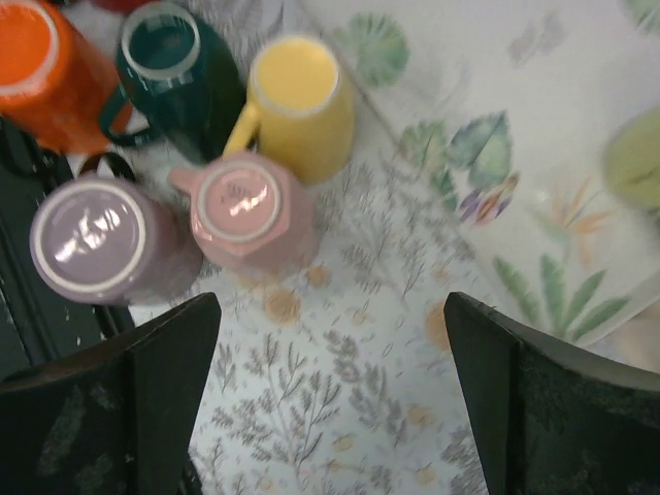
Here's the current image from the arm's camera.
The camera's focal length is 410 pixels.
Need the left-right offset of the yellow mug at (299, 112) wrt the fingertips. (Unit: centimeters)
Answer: left by 1.9
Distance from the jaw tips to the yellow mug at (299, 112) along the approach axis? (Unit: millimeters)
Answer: 143
